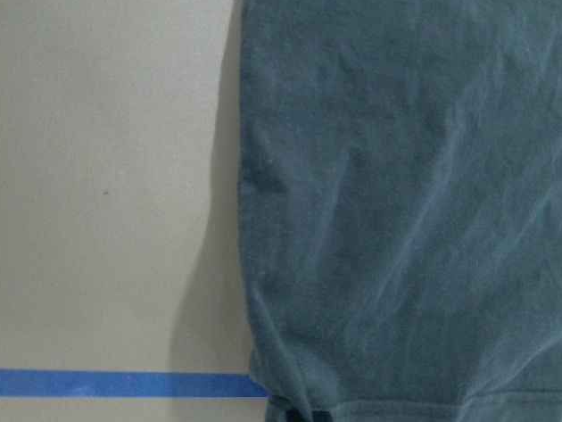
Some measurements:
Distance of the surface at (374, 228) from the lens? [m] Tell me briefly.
Approximately 0.198 m.
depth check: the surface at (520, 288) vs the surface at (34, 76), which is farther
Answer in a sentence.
The surface at (520, 288) is further.
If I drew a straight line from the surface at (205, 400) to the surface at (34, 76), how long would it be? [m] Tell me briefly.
Approximately 0.142 m.
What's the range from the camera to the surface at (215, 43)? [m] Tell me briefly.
Maybe 0.176 m.
